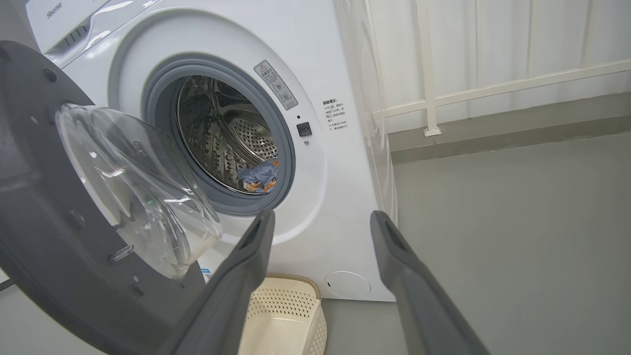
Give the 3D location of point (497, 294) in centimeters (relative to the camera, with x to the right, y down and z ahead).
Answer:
(37.2, 24.0, 48.2)

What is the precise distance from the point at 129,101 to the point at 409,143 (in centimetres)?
100.6

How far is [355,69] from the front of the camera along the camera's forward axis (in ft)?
1.130

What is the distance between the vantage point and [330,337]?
0.510 metres

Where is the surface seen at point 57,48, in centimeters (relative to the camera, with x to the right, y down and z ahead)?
(-48.9, -24.4, 43.1)

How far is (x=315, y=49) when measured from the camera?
319mm

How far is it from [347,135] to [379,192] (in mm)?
122

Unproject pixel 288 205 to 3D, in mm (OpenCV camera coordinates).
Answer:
(-54, 58, 489)

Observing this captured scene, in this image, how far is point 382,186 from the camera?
466 millimetres

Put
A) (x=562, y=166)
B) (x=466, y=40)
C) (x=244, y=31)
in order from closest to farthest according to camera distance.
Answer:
(x=244, y=31), (x=562, y=166), (x=466, y=40)

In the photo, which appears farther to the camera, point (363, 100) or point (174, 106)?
point (174, 106)

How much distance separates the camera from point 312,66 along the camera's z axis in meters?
0.330

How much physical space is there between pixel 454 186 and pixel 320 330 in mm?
673

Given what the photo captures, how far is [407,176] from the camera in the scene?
100.3 cm

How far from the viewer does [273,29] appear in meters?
0.319

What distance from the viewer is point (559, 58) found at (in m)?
0.857

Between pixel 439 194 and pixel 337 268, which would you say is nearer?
pixel 337 268

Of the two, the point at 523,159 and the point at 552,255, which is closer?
the point at 552,255

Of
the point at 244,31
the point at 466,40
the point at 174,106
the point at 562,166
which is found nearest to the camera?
the point at 244,31

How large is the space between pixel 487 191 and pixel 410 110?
449 mm

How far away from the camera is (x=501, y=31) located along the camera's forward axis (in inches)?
33.86

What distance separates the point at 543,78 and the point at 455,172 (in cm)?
49.7

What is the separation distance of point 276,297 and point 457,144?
0.926 metres
